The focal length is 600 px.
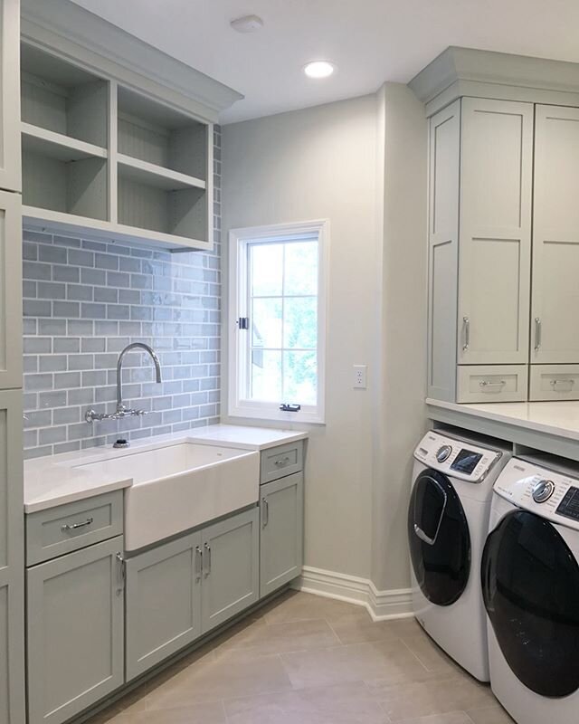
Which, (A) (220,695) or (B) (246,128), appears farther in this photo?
(B) (246,128)

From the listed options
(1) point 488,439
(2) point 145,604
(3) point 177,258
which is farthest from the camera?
(3) point 177,258

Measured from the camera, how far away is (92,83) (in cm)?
248

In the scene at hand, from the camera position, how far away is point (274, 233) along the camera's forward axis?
3393mm

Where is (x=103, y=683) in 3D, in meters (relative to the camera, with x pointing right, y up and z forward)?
(-0.66, -1.14, 2.14)

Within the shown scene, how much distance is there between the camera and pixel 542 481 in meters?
2.04

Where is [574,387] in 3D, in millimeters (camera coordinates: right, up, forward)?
(1350, -122, 2863)

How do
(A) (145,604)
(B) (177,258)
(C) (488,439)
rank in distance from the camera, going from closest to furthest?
(A) (145,604) → (C) (488,439) → (B) (177,258)

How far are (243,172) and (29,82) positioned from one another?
132cm

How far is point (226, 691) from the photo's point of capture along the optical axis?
2393 millimetres

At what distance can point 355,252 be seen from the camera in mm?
3150

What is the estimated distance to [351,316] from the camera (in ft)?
10.4

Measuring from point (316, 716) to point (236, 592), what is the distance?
0.70 m

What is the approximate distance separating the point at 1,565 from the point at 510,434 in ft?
6.02

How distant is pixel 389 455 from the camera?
3.00 metres

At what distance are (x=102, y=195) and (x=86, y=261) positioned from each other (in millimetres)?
372

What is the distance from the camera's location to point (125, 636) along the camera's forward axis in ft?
7.30

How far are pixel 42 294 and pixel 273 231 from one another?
4.46 feet

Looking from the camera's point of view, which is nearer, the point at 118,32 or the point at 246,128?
the point at 118,32

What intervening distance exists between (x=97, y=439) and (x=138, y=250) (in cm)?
95

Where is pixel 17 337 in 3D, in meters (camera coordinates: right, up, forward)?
(-0.83, 0.08, 1.84)

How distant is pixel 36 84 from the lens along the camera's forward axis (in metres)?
2.44

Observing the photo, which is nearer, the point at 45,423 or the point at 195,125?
the point at 45,423
